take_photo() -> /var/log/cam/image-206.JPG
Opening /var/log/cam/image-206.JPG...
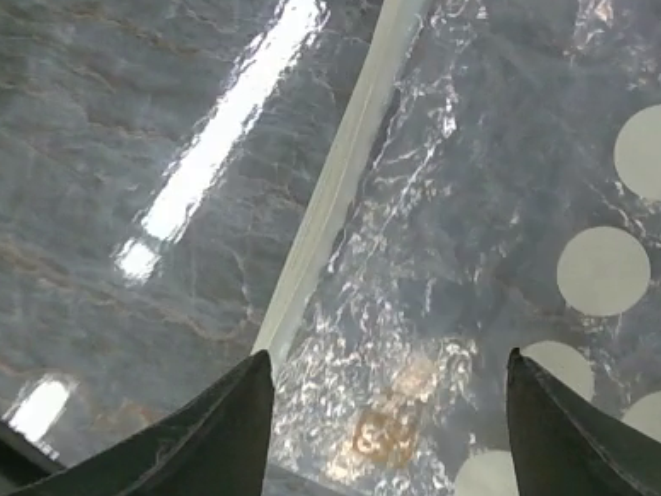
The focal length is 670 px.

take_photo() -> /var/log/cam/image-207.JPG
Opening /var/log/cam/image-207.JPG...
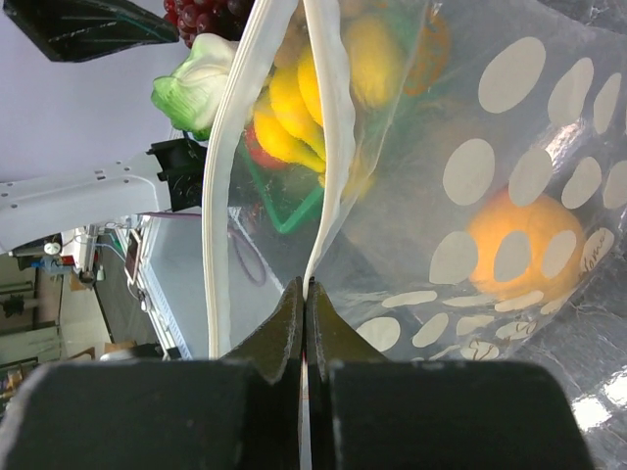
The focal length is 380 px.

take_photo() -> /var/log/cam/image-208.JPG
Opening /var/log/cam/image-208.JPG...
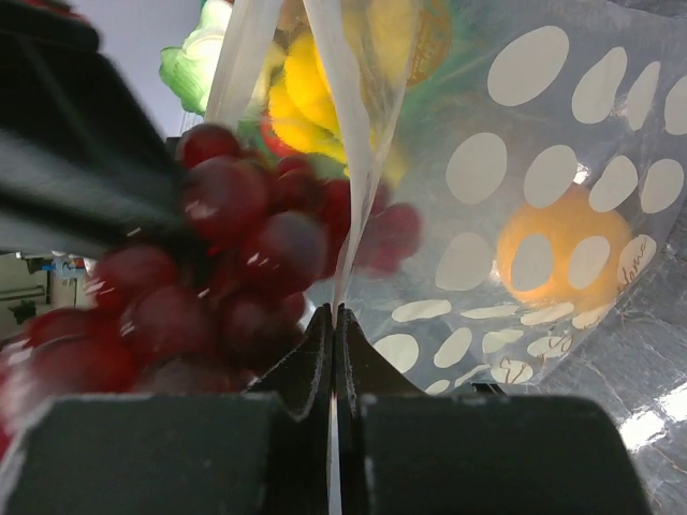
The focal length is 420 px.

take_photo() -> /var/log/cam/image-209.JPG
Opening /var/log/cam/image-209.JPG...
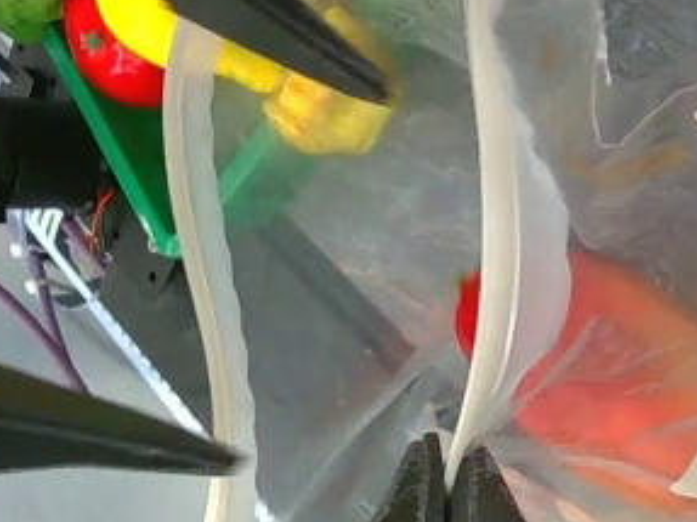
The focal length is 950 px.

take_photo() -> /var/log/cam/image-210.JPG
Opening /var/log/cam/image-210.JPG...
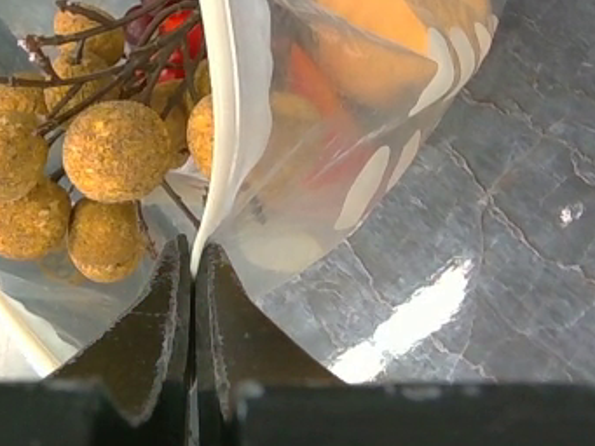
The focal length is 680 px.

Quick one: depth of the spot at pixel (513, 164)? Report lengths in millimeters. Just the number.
334
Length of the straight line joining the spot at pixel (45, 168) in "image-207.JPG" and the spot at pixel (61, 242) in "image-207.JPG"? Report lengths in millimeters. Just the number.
710
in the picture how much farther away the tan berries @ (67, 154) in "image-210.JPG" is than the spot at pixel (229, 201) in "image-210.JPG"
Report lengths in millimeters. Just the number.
34
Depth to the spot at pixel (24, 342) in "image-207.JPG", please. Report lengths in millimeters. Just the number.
4284
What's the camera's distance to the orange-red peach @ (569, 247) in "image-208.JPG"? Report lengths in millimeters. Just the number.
254
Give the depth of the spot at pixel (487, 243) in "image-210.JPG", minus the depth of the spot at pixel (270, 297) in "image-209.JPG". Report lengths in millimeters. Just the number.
-155
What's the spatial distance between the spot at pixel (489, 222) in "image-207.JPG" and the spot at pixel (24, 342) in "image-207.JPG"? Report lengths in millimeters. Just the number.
5385
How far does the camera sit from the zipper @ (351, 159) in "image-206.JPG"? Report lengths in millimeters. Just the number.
225
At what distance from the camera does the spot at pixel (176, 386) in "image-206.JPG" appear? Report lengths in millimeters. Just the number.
253
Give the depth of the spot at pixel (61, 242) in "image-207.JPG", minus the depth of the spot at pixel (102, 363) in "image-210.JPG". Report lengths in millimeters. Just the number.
1211
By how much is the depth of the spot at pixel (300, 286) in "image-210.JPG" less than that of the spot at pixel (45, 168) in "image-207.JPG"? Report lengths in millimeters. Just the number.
324
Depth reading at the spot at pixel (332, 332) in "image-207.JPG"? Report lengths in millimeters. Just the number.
93
